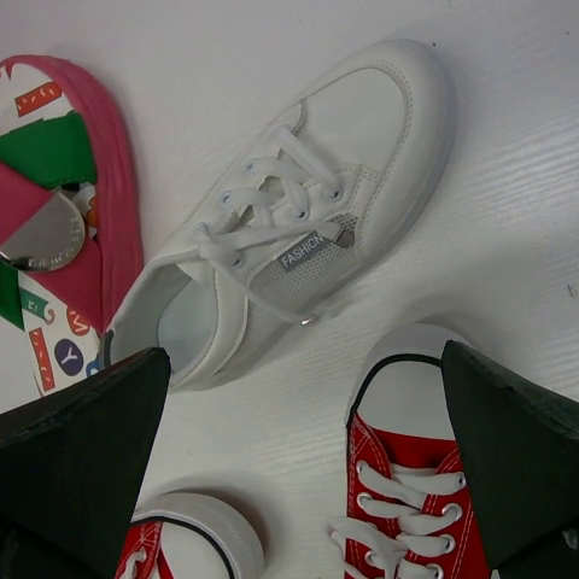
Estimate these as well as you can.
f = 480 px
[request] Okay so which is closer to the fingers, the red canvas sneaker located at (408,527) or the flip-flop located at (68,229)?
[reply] the red canvas sneaker
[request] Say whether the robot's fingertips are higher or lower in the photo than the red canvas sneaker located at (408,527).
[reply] higher
